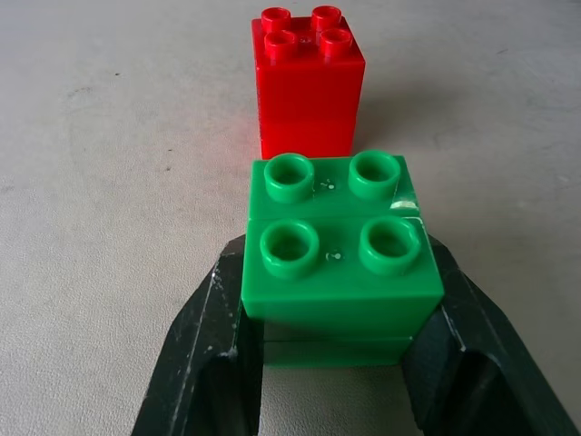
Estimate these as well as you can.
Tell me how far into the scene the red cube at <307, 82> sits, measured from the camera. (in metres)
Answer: 0.107 m
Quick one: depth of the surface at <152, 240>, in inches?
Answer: 4.5 in
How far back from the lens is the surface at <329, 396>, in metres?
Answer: 0.080 m
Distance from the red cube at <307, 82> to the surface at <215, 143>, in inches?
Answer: 2.0 in
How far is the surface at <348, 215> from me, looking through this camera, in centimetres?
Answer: 7.1 cm
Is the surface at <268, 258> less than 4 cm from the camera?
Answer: no
